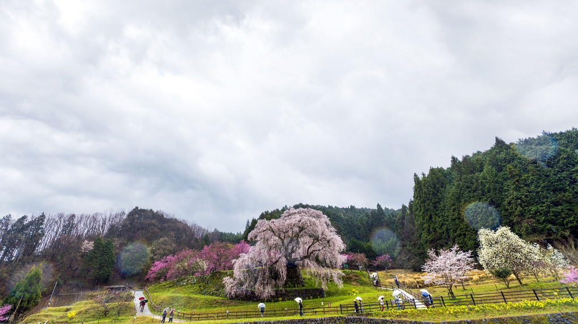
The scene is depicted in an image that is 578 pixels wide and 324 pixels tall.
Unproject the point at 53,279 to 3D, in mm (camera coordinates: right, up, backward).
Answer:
(-51458, -25760, -50438)

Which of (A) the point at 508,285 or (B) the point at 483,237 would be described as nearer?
(A) the point at 508,285

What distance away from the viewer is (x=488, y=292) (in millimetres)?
26297

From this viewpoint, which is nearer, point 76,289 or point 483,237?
point 483,237

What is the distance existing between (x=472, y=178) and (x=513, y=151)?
8958mm

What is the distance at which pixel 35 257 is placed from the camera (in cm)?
5600

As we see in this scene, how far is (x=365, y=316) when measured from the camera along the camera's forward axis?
2039 cm

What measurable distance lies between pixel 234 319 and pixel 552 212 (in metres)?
49.6

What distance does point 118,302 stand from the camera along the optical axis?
30.7m

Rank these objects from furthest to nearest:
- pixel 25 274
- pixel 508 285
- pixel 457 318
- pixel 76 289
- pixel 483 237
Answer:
pixel 76 289 > pixel 25 274 > pixel 483 237 > pixel 508 285 > pixel 457 318

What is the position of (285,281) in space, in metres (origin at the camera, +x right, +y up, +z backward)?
(-0.42, -16.29, -31.30)

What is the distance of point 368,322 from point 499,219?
39405mm

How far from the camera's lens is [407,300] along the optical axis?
73.4 feet

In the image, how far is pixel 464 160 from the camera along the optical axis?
5778cm

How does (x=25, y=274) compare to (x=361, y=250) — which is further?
(x=361, y=250)

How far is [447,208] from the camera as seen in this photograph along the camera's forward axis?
180 ft

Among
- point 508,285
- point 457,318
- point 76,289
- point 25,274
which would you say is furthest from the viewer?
point 76,289

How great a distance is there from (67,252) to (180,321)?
193 ft

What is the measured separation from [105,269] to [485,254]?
78.2m

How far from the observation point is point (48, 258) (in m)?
56.9

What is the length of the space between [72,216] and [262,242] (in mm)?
83651

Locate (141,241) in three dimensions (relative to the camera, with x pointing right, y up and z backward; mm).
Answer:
(-45134, -24430, -70562)

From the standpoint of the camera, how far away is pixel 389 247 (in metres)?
71.8
